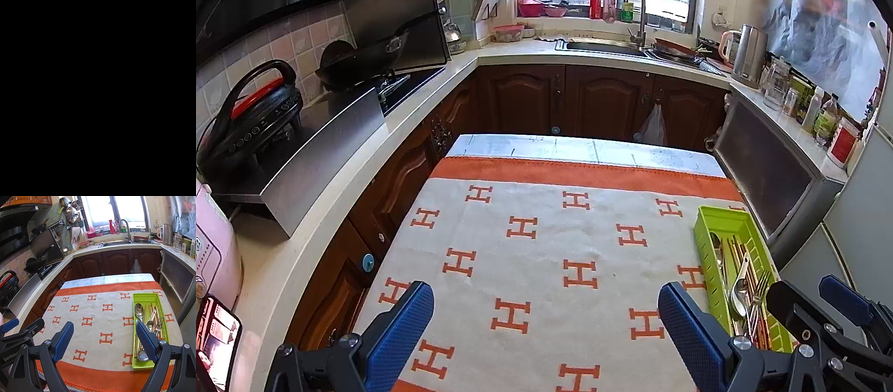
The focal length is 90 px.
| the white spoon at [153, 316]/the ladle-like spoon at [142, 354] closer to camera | the ladle-like spoon |
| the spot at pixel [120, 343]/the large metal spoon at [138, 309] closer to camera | the spot at pixel [120, 343] |
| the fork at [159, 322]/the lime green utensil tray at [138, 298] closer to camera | the fork |
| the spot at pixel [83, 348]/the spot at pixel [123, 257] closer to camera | the spot at pixel [83, 348] |
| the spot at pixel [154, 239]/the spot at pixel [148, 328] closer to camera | the spot at pixel [148, 328] |
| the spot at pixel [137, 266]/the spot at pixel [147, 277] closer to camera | the spot at pixel [147, 277] |
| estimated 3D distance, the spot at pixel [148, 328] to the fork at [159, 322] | 52 millimeters |
